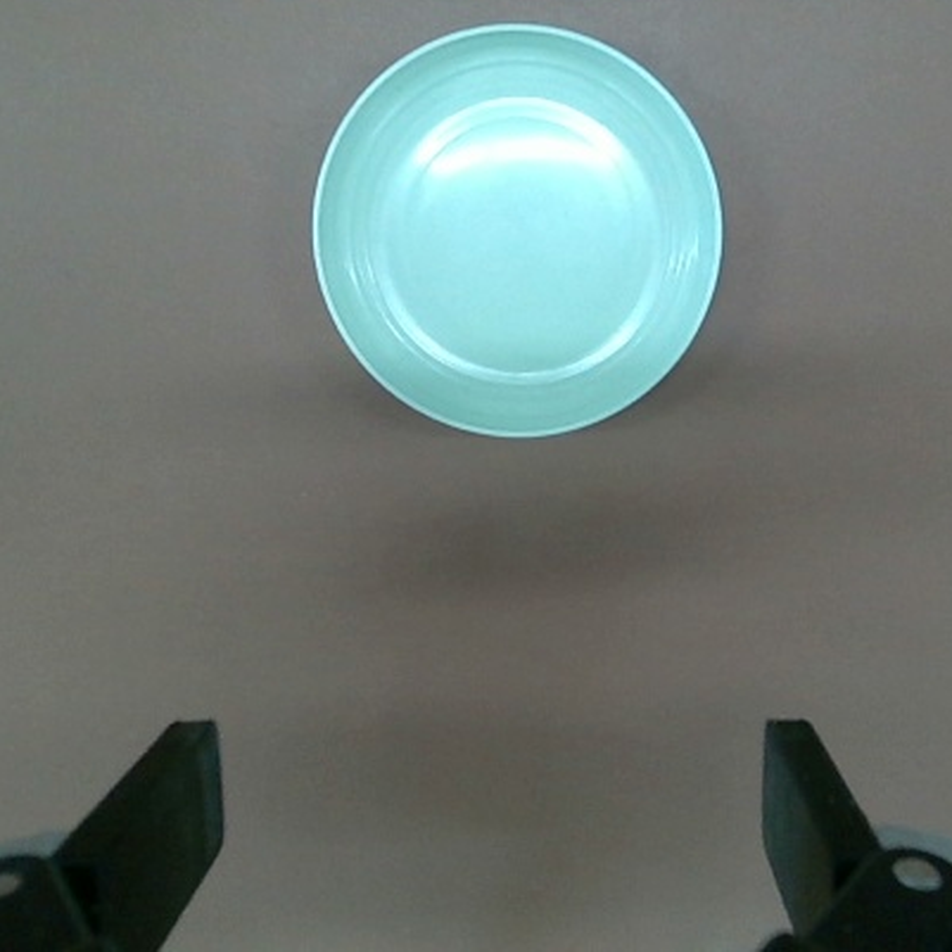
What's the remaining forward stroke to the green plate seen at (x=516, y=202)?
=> About 31.1 cm.
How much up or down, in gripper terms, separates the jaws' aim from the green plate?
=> It's 13.1 cm up.
